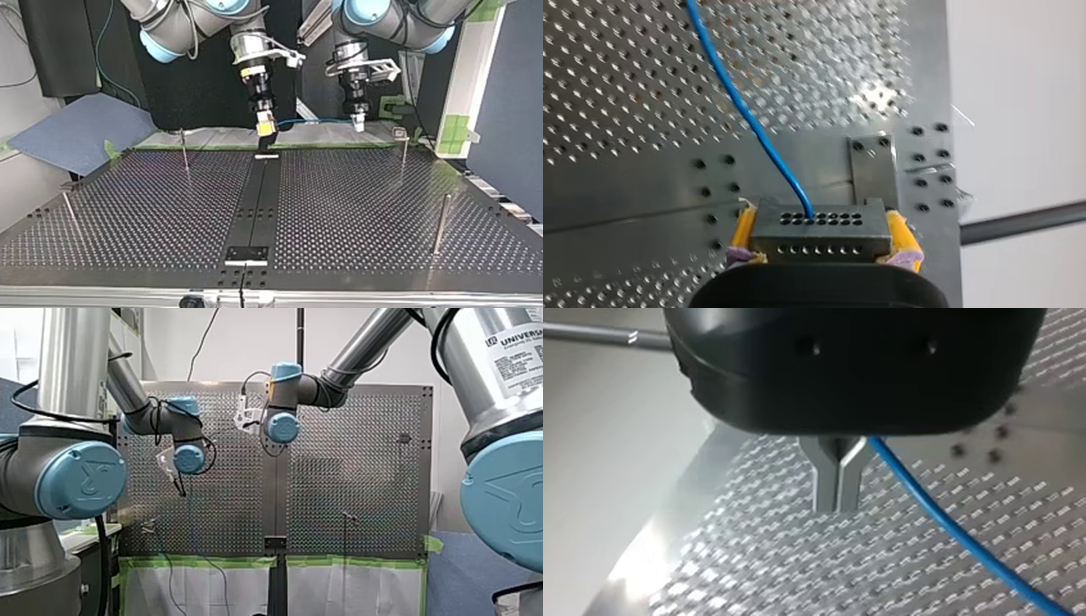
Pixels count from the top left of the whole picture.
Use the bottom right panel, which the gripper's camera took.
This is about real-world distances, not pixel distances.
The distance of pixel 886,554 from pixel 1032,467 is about 5.6 in.
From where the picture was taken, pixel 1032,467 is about 17.6 in away.
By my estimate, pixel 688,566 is 17.8 in from the camera.
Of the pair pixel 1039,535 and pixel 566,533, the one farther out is pixel 566,533.
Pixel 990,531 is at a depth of 16.3 in.
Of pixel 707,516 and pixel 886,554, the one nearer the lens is pixel 886,554.
